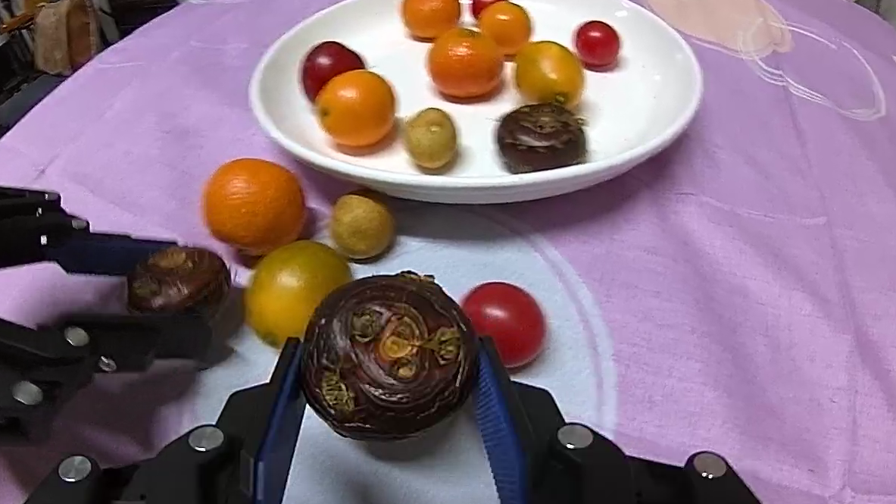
If this were one lens of a stereo pair, which would show the smaller disparity between left and right images: the dark brown fruit located at column 388, row 346 or the orange located at column 254, row 206?
Options: the dark brown fruit | the orange
the orange
If a torch held at the camera lights two identical objects, which ends up lit more strongly, the dark brown fruit located at column 388, row 346 or the orange located at column 254, row 206?
Options: the dark brown fruit | the orange
the dark brown fruit
If the orange located at column 254, row 206 rolls and bumps the red tomato located at column 502, row 312, does the red tomato located at column 502, row 312 get pushed left or right as the camera sees it?
Options: left | right
right
If you trim the photo inward from its right edge, which gets cut off first, the red tomato located at column 502, row 312 or the orange located at column 254, row 206?
Options: the red tomato | the orange
the red tomato
